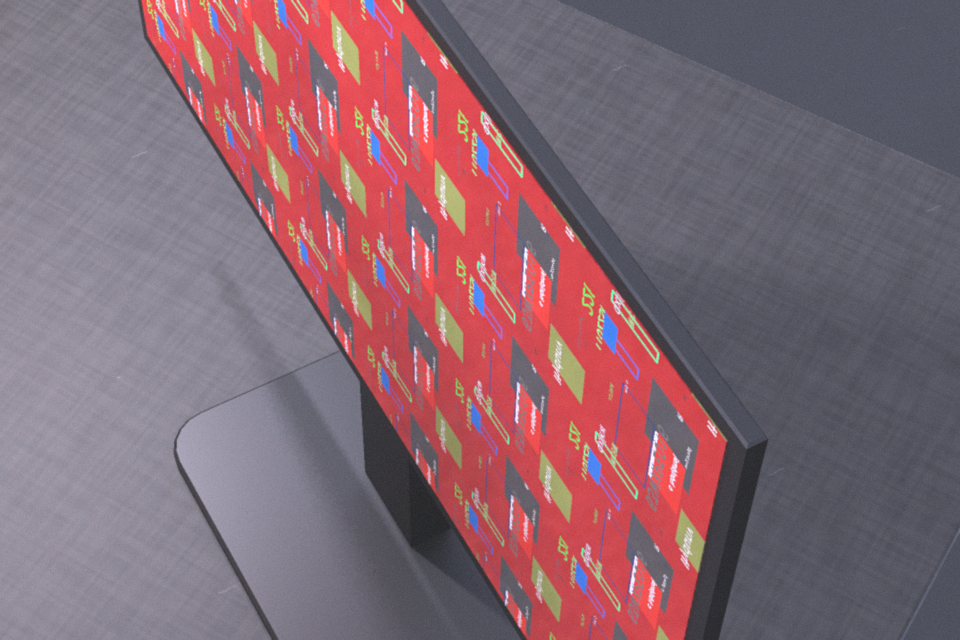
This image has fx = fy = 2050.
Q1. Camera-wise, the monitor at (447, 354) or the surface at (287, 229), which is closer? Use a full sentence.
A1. Of the monitor at (447, 354) and the surface at (287, 229), the shallower in depth is the monitor at (447, 354).

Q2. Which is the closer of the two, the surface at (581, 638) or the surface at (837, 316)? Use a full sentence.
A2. When the surface at (581, 638) and the surface at (837, 316) are compared by distance to the camera, the closer is the surface at (581, 638).

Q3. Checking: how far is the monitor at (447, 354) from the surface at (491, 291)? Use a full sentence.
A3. As the crow flies, the monitor at (447, 354) to the surface at (491, 291) is 9.5 cm.

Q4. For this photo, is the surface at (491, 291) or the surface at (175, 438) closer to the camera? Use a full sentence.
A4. Looking at the surface at (491, 291) and the surface at (175, 438), what sits nearer the lens is the surface at (491, 291).

